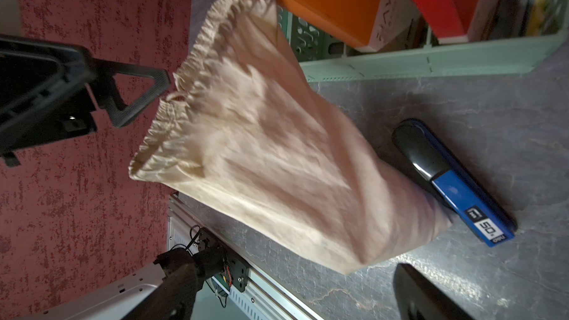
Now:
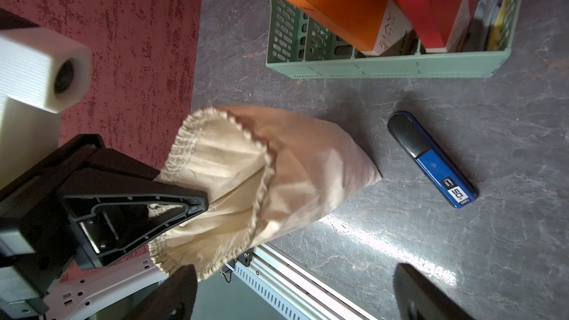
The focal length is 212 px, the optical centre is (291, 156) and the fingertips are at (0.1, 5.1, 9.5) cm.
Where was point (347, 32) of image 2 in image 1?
[329, 23]
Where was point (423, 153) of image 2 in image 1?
[440, 174]
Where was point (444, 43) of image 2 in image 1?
[465, 29]
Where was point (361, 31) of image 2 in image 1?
[350, 20]
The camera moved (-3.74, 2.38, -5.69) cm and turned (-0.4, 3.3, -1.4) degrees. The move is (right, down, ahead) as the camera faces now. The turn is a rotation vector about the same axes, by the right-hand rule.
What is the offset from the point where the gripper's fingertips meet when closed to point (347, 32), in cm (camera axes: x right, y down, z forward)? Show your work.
Match in image 1: (329, 23)
Lens distortion: small
With the camera's turn undone = (329, 23) rotated by (0.4, -3.3, 1.4) degrees = (320, 23)
Parallax in x = 320 − 347 = -27 px
Pixels from centre = 320 − 291 = 29 px
Depth = (focal length × move right − pixels from centre × move ahead) / parallax = (212 × (-3.74) − 29 × (-5.69)) / (-27) = (-792.88 − (-165.01)) / (-27) = -627.87 / (-27) = 23.3 cm
Right of the camera ≈ 6.1 cm
Down from the camera ≈ -12.7 cm
From the fingertips = (right, down, depth) − fingertips = (6.1, -12.7, 23.3) − (0.1, 5.1, 9.5) = (6.0, -17.8, 13.8) cm
Between the fingers? no
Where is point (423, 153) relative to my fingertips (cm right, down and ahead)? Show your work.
Match in image 1: (440, 174)
Lens distortion: small
With the camera's turn undone = (440, 174) rotated by (0.4, -3.3, 1.4) degrees = (422, 175)
Parallax in y = 175 − 153 = 22 px
Pixels from centre = 175 − 156 = 19 px
Depth = (focal length × move down − pixels from centre × move ahead) / parallax = (212 × 2.38 − 19 × (-5.69)) / 22 = (504.56 − (-108.11)) / 22 = 612.67 / 22 = 27.8 cm
Right of the camera = (x − centre x) × depth / focal length = (423 − 291) × 27.8 / 212 = 17.3 cm
Down from the camera = (y − centre y) × depth / focal length = (153 − 156) × 27.8 / 212 = -0.4 cm
From the fingertips = (right, down, depth) − fingertips = (17.3, -0.4, 27.8) − (0.1, 5.1, 9.5) = (17.2, -5.5, 18.3) cm
Between the fingers? no
